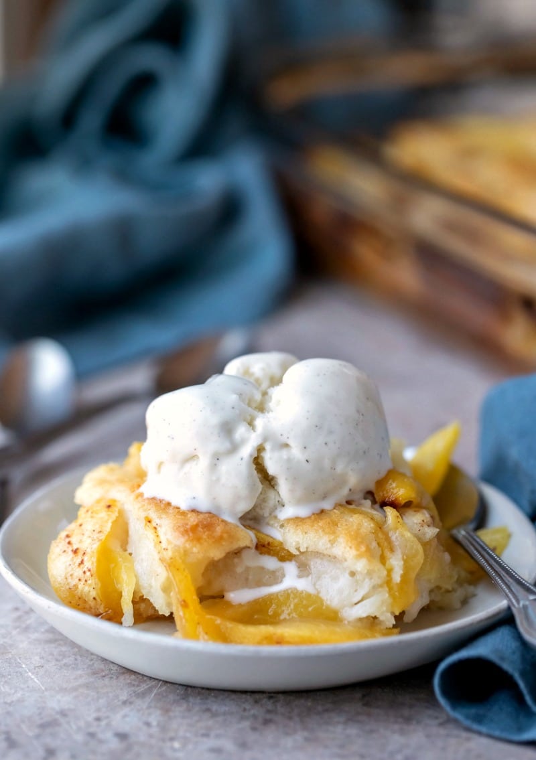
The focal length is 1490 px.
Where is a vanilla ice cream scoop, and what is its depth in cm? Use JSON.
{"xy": [266, 438], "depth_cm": 42.8}
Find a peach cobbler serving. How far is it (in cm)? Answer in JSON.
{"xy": [264, 513], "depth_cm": 42.8}
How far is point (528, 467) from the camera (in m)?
0.497
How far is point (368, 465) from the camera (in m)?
0.434
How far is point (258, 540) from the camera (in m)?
0.421
